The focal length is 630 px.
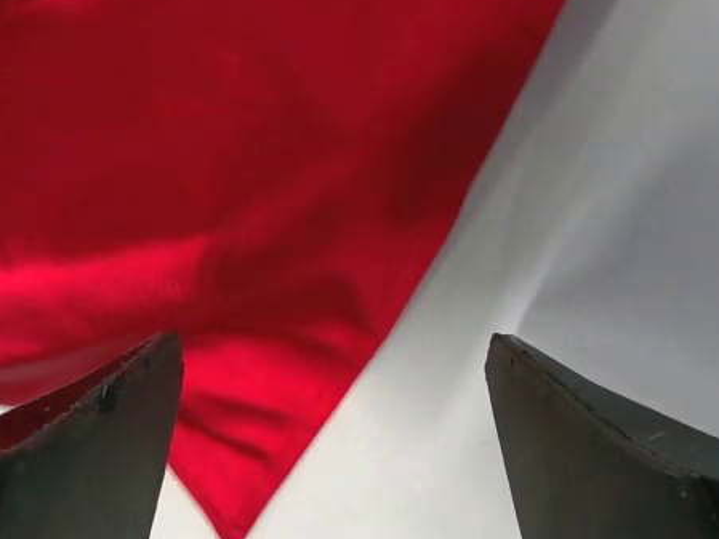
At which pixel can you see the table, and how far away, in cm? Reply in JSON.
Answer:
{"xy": [684, 207], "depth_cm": 13.6}

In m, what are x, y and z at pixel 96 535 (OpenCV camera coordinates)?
(-0.041, 0.042, 0.096)

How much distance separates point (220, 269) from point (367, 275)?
0.05m

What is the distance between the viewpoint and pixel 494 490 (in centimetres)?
17.2

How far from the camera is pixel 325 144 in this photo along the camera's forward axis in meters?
0.18

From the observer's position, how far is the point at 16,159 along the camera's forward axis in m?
0.20

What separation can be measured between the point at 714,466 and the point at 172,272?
158 mm

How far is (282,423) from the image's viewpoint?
0.21 metres

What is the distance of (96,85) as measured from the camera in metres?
0.19

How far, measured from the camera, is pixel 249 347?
0.668ft

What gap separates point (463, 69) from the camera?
154 mm

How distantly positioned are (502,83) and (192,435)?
16.1 cm

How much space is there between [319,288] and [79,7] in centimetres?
11.3

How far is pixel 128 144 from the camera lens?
0.19 meters

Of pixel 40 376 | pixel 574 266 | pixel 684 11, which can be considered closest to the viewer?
pixel 684 11

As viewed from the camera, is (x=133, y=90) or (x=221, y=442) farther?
(x=221, y=442)

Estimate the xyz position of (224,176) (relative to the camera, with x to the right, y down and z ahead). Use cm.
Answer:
(-4.1, -2.8, 18.9)

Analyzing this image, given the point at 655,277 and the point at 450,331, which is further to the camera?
the point at 450,331
